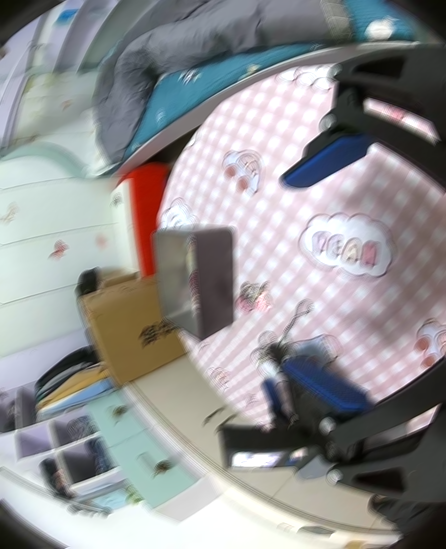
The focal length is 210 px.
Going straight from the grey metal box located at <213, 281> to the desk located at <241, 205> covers 0.100 m.
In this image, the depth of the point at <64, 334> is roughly 1.205 m.
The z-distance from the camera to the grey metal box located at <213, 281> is 0.262 m.
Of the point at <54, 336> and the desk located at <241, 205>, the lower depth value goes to the desk located at <241, 205>.
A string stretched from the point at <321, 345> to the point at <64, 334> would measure 1.667 m.
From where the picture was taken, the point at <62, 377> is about 0.939 m away.
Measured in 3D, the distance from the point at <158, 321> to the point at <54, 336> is 0.939 m.
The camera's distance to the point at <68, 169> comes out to 1.090 m.
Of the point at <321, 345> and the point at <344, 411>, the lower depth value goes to the point at <344, 411>.
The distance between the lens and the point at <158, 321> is 1.046 m.
